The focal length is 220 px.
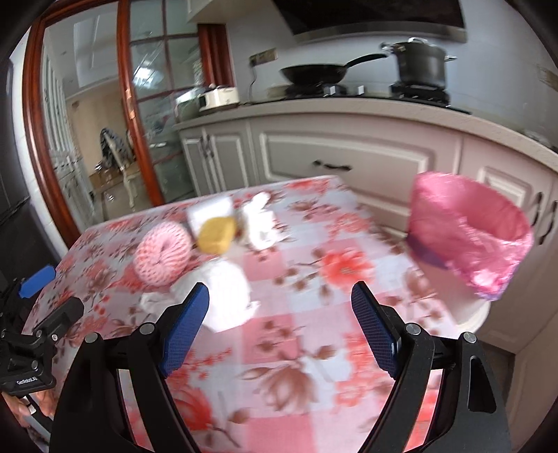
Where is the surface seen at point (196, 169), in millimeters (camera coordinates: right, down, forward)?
(-541, -393, 1287)

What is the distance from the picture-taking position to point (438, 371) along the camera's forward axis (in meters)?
0.129

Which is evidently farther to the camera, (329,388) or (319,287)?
(319,287)

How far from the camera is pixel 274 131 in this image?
71.0cm

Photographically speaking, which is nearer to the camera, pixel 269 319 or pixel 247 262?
pixel 269 319

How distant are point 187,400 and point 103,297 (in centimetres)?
24.1

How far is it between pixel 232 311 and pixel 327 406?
0.415 feet

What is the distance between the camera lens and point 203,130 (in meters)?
1.008

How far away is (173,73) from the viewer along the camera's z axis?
1.149 meters

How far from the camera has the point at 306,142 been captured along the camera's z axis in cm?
64.9

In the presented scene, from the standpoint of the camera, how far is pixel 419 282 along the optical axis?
224 millimetres

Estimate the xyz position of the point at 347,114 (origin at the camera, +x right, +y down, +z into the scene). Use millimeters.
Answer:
(180, -311, 498)

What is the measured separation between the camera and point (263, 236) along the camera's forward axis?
30.0 cm

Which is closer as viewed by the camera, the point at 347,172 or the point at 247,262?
the point at 247,262

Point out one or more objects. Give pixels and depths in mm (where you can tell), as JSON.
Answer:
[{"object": "yellow sponge", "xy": [216, 235], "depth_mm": 312}, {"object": "flowered worktop", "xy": [349, 265], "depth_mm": 270}, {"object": "pink mesh scrubber", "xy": [164, 253]}, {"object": "white block", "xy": [209, 211], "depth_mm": 349}]

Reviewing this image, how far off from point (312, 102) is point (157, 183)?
1.302 metres

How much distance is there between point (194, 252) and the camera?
0.331m

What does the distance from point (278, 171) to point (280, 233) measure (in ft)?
1.689
